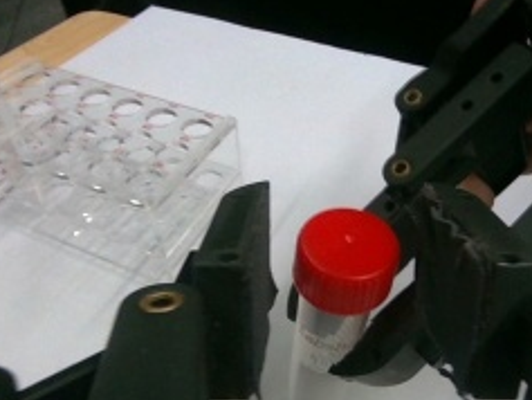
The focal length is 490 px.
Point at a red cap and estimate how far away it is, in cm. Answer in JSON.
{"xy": [349, 246], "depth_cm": 9.9}
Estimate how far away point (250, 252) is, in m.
0.085
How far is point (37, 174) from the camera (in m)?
0.254
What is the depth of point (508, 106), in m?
0.137
